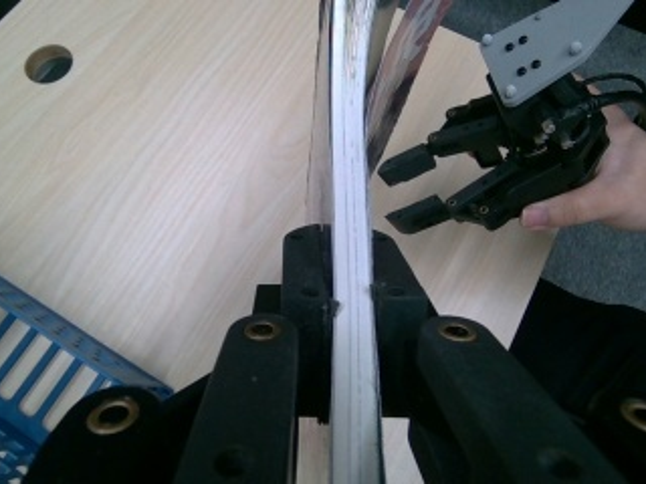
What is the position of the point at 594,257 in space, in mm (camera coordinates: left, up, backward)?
(-712, -40, -1186)

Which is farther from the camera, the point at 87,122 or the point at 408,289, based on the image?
the point at 87,122

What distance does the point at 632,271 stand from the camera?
117.8cm

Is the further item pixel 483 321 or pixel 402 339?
pixel 483 321

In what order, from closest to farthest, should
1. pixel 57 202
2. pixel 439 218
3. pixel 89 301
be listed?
pixel 439 218
pixel 89 301
pixel 57 202

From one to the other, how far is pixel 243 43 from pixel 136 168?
0.573ft

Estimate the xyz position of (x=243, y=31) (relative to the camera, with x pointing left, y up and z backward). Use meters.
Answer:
(0.085, 0.224, -0.459)

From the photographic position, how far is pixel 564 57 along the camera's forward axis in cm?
22.6

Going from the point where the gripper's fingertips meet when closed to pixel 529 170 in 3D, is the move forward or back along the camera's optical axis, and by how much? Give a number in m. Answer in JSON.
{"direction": "forward", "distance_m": 0.158}

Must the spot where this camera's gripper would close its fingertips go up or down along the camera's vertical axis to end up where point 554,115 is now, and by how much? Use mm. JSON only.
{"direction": "up", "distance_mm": 77}

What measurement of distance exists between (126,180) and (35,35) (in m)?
0.213

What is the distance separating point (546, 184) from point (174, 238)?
0.946ft

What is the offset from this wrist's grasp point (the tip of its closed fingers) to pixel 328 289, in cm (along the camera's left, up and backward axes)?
(0.2, -0.2, 2.9)

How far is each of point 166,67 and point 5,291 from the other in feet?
0.863

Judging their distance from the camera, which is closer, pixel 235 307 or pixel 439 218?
pixel 439 218

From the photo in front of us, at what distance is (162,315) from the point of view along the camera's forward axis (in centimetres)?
35.8

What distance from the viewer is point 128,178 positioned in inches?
15.64

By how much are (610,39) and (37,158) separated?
1492 mm

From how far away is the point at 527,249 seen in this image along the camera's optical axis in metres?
0.392

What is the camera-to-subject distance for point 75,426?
0.183 feet

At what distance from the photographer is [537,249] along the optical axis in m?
0.392

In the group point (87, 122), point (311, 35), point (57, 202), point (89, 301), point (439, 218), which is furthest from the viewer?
point (311, 35)

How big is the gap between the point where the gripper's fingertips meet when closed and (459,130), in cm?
23.7

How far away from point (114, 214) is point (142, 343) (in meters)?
0.121

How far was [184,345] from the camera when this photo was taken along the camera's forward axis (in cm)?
35.0

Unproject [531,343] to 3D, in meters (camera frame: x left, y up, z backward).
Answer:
(-0.208, -0.102, -0.448)

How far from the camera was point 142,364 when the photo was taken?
344 millimetres
